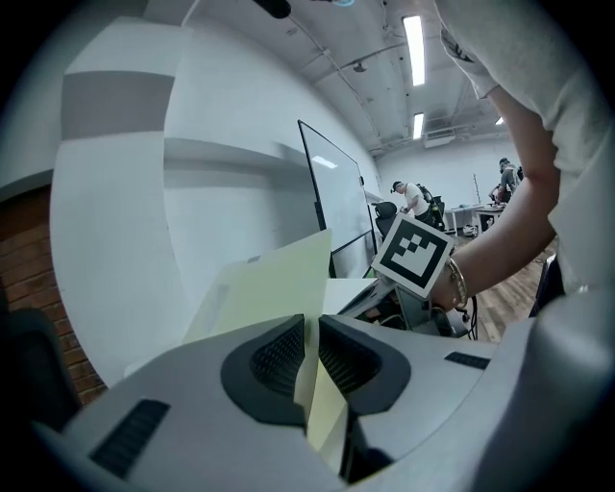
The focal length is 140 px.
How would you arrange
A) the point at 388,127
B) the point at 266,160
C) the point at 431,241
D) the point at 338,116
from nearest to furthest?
the point at 431,241
the point at 266,160
the point at 338,116
the point at 388,127

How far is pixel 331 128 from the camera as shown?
1.625m

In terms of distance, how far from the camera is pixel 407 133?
2.851 m

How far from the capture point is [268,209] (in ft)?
2.909

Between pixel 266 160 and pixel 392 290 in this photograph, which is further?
pixel 266 160

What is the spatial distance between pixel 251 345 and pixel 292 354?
3.5cm

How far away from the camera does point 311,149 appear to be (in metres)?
0.821

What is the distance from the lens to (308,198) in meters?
1.242

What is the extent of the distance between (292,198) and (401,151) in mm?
4741

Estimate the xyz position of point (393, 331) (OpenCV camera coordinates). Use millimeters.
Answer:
(50, 51, 71)

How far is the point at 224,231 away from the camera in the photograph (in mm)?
654

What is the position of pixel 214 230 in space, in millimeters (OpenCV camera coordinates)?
(-444, -67, 617)

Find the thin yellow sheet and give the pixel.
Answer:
[322,408]

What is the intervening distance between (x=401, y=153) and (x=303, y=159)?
4.562 meters

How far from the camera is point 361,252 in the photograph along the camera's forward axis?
2.160m

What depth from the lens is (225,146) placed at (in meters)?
0.543

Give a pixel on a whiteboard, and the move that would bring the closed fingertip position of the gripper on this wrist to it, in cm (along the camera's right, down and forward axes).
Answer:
[332, 207], offset (14.7, -29.7, 81.4)

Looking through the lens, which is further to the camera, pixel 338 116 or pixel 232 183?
pixel 338 116

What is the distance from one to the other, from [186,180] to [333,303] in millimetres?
801
